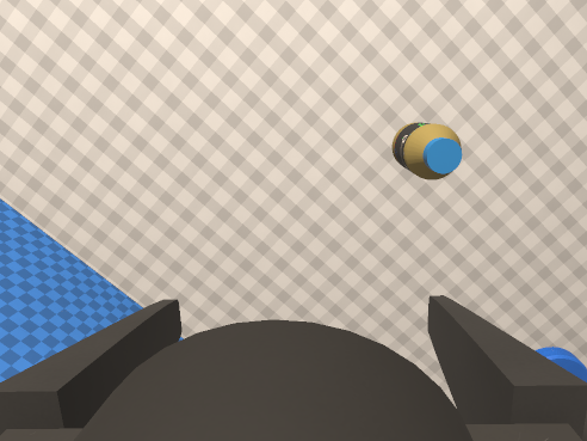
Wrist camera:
**How far is the bottle at pixel 427,149 from me, looking through this camera? Use centimetres. Just the number.**
31.4

**For this image, determine the depth of point 362,176. Use centimetres. Just the number.**
42.9

**How far does the camera sit from point 580,85? Use centimetres. Just the number.**
38.3

**Looking at this photo, what's the depth of point 59,53? Use centimetres. Just the number.**
42.0

**What is the distance between the camera and point 292,203? Use centimetres. Just the number.**
44.4

**How far is the bottle at pixel 427,149 away from point 164,62? Use centimetres. Just the number.**
29.2

